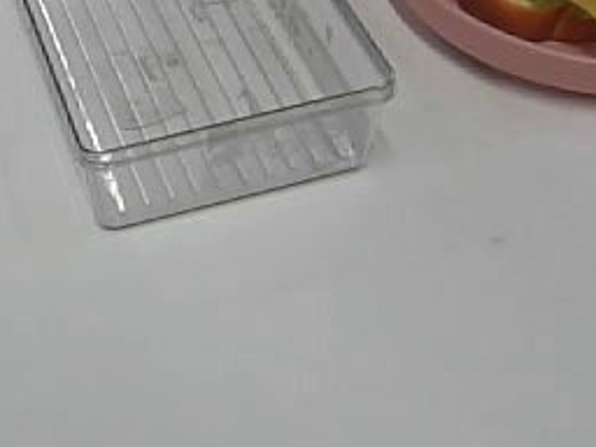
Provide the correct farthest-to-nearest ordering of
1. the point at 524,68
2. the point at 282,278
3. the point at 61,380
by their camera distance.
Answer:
the point at 524,68 > the point at 282,278 > the point at 61,380

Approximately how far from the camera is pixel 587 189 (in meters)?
0.502

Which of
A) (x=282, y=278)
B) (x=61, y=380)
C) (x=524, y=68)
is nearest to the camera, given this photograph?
(x=61, y=380)

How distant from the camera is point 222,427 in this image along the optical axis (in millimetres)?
410

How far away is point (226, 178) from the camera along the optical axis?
0.473 metres

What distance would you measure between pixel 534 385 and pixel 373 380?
0.058 metres

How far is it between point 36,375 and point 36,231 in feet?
0.235

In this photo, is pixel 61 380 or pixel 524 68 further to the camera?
pixel 524 68

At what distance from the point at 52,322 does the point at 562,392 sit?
0.629 feet

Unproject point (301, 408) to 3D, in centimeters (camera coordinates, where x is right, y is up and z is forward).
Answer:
(0.1, -6.7, 41.8)

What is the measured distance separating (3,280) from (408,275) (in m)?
0.161

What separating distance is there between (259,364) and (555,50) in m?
0.225

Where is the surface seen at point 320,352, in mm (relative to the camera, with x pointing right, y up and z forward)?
(8, -49, 435)

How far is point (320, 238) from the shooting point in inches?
18.67

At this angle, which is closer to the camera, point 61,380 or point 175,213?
point 61,380

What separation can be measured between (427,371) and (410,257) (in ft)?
0.183

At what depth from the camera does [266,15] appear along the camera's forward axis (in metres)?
0.567

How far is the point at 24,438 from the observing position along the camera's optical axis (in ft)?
1.312

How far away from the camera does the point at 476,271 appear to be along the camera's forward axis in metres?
0.468

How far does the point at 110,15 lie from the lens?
0.561 metres

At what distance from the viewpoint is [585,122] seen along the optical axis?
53.1 cm

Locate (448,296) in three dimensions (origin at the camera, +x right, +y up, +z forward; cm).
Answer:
(5.8, -2.9, 45.8)
